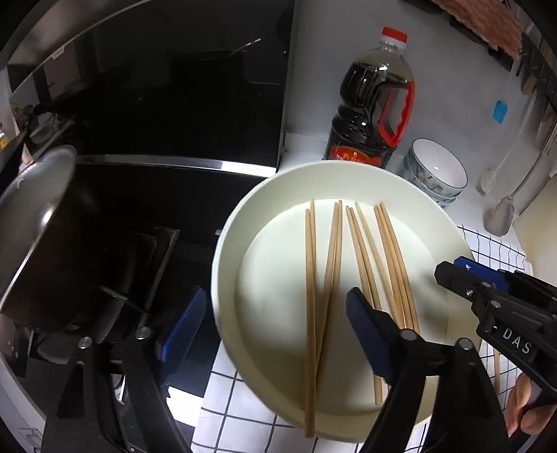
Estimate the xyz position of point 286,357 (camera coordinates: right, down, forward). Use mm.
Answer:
(7, 114, 168)

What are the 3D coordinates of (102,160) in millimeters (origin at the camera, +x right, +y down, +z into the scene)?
(-379, -145, 346)

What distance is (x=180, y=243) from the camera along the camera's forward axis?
254mm

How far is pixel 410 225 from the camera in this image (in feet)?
0.866

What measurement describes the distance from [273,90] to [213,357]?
1.007 feet

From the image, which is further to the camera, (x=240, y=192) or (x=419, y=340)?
(x=240, y=192)

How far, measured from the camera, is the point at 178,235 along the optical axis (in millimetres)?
261

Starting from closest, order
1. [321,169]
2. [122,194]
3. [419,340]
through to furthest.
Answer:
[419,340], [321,169], [122,194]

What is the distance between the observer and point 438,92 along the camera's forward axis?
0.241 m

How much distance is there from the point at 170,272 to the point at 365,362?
0.230 meters

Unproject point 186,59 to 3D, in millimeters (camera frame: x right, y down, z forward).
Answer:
(-117, -216, 204)

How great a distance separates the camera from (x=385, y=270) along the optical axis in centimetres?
22.7

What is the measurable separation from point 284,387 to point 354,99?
0.306m

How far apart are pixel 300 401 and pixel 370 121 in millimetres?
307

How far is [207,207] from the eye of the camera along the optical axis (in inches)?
11.49

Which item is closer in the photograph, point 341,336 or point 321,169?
point 341,336

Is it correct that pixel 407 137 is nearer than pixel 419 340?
No

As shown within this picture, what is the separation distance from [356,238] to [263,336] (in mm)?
150

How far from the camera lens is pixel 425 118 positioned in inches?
11.24

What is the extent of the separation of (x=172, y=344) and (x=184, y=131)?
12.64 inches

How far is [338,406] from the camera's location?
5.53 inches

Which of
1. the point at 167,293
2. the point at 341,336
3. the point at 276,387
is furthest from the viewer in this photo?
the point at 167,293

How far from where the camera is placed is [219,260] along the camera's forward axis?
0.159 metres
